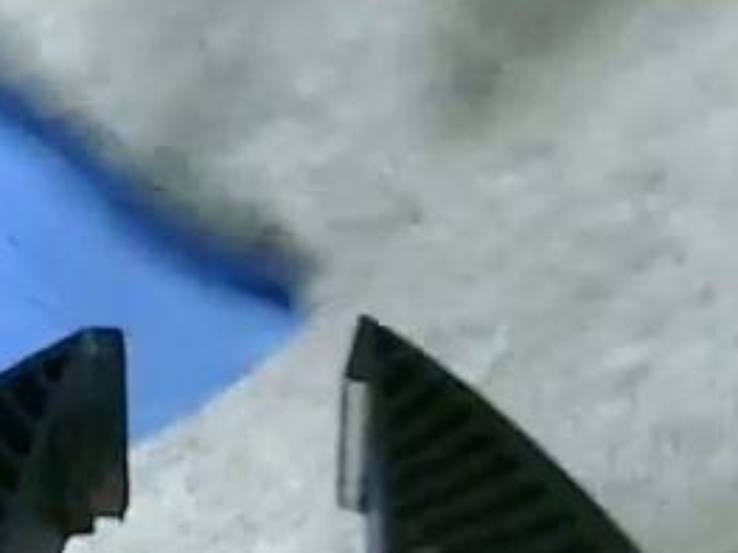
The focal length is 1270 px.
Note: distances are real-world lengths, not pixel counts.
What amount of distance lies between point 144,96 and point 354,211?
0.032m

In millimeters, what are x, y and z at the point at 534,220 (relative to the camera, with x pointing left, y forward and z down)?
(-19, 156, -7)

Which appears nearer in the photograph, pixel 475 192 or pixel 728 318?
pixel 475 192

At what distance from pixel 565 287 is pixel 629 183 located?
19 millimetres

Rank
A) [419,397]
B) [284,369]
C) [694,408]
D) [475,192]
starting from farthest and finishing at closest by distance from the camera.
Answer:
[694,408] → [284,369] → [475,192] → [419,397]

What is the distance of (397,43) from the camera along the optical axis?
5.07 inches

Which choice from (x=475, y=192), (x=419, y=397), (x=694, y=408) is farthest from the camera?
(x=694, y=408)

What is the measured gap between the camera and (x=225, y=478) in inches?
7.37

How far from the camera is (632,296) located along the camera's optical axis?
0.173 meters

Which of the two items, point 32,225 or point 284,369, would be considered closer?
point 32,225

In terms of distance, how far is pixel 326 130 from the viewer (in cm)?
13.7

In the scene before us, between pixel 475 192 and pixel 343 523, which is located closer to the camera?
pixel 475 192

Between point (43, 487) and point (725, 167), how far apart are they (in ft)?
0.288

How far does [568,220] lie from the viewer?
158mm

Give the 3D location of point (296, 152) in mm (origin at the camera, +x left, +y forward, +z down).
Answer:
(8, 138, -13)

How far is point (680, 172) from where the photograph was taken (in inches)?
6.09

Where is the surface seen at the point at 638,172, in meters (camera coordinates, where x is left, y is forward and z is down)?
(-0.031, 0.153, -0.012)

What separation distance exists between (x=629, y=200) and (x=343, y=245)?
0.034m

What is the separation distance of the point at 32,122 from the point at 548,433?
99 millimetres

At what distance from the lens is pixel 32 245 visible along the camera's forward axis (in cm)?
13.8

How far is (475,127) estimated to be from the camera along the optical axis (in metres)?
0.141

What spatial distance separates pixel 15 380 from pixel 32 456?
0.039 ft

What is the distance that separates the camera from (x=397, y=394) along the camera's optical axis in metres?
0.119
